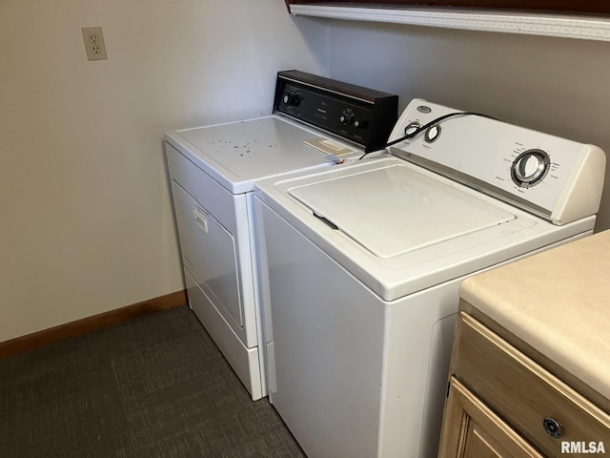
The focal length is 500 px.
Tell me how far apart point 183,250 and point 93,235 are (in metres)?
0.38

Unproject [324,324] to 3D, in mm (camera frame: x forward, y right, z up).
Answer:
(1222, 48, -236)

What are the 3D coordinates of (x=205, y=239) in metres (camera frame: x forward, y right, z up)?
(1.87, -0.38, -0.04)

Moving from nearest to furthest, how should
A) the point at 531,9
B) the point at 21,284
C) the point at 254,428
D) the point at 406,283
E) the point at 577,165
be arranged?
the point at 406,283
the point at 577,165
the point at 531,9
the point at 254,428
the point at 21,284

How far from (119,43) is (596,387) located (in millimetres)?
1886

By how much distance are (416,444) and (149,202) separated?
1.51 metres

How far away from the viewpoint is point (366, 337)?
3.46ft

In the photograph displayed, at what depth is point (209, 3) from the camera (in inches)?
77.9

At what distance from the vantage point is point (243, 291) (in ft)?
5.34

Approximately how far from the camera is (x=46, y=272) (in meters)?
2.07

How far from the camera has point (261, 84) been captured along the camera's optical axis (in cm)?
221

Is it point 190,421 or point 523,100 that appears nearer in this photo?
point 523,100

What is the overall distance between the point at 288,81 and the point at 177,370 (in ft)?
4.26

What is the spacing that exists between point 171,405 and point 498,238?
134cm

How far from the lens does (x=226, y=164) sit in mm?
1632

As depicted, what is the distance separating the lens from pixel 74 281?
2.15m

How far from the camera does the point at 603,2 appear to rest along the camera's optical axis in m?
1.22

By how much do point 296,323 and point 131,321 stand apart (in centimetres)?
124

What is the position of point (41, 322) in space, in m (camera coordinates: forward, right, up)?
(2.15, -1.14, -0.41)

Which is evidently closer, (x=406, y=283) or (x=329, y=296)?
(x=406, y=283)

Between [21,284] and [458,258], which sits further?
[21,284]

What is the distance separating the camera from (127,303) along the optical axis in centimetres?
230

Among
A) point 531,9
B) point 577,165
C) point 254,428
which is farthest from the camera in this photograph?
point 254,428
